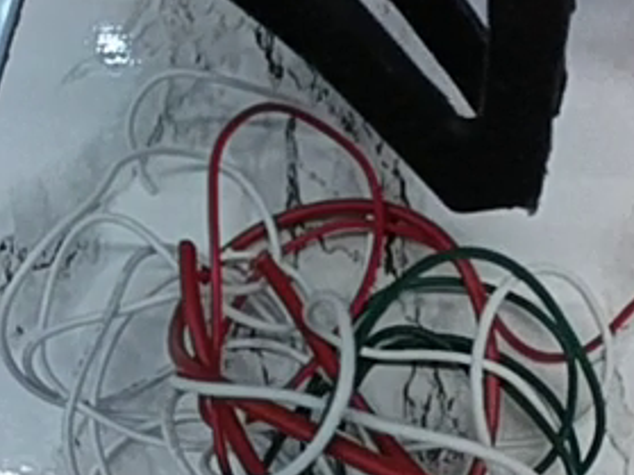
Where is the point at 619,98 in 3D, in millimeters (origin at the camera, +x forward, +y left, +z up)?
(174, -71, 32)

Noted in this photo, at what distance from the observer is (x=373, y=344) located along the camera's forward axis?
156mm

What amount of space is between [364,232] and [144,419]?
0.062m

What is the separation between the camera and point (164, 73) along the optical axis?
18.8 centimetres

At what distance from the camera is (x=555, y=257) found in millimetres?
163

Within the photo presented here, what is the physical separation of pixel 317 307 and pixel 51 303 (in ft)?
0.202

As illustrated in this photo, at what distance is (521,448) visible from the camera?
15.0 centimetres

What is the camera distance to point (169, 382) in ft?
0.533

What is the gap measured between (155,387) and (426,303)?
0.197 ft

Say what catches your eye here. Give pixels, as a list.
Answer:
- cables (341, 398)

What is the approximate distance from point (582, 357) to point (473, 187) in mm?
55

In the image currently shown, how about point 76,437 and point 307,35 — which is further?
point 76,437

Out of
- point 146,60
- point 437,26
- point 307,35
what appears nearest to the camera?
point 307,35

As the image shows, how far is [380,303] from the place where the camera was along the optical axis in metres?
0.156

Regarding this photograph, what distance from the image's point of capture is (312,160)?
6.96 inches

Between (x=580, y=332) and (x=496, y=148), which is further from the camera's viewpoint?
(x=580, y=332)

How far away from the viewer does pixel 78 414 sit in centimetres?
16.2

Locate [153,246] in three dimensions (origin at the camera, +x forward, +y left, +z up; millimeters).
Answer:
(173, 37, -2)
